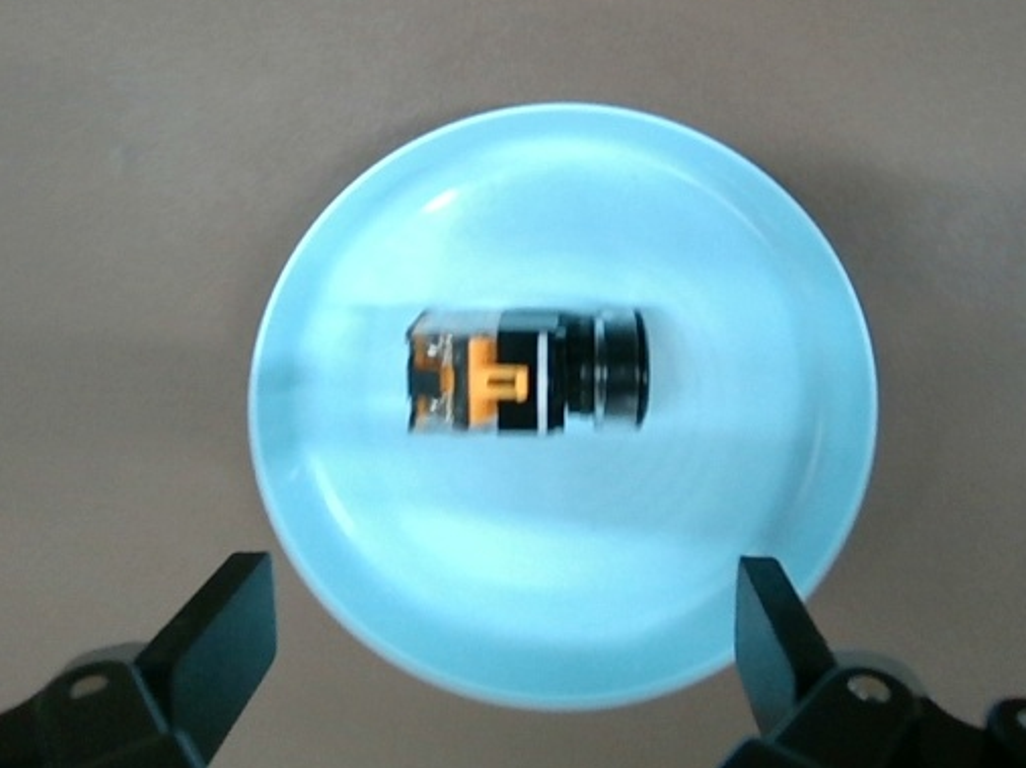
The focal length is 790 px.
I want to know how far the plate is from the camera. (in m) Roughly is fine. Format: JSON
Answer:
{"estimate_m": 0.24}
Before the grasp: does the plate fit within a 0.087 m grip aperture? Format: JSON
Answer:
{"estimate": false}
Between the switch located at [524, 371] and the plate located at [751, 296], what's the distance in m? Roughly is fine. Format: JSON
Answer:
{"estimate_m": 0.07}
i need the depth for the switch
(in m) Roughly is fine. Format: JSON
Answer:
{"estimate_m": 0.21}
